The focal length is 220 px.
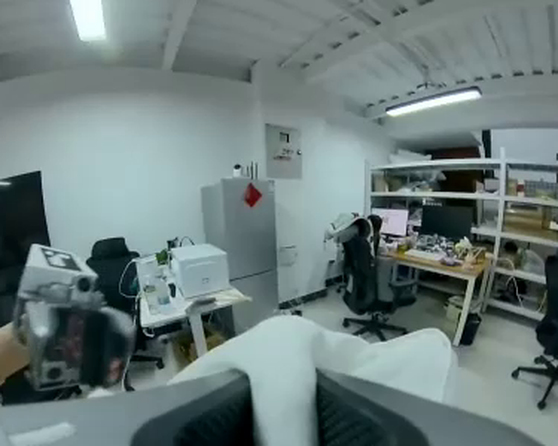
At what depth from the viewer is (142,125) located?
1804 mm

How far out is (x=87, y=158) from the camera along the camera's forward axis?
1567 millimetres

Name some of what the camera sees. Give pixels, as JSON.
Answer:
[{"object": "pillowcase", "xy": [289, 402]}]

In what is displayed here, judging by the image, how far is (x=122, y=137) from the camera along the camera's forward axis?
1.720 m

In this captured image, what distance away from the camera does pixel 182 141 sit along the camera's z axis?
6.490 feet

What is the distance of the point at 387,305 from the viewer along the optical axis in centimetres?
138.7

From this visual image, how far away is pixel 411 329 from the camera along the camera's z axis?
4.775 feet
